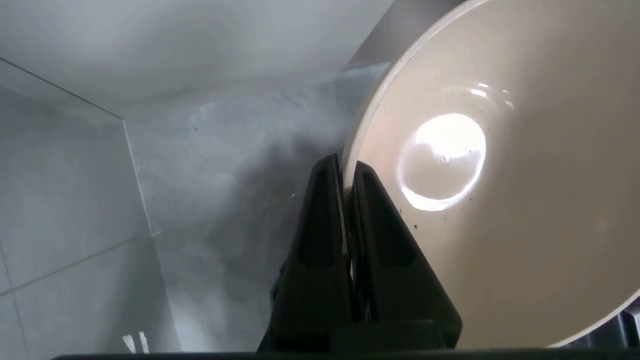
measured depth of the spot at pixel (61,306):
39 cm
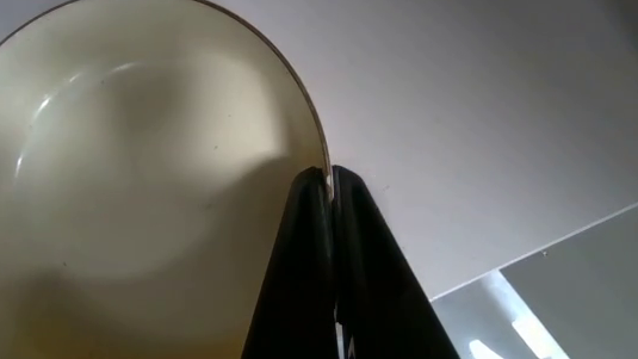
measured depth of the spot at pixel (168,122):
18 cm
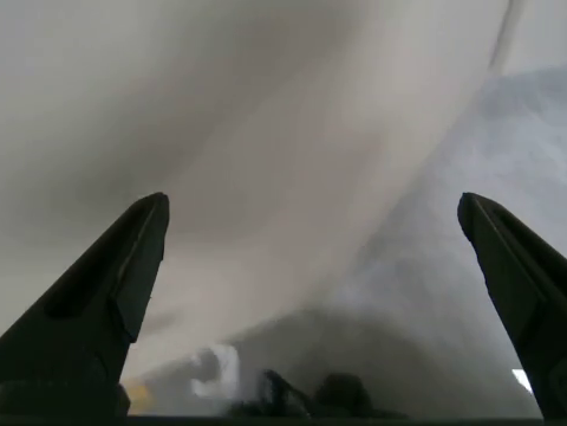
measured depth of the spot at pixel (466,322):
65 cm
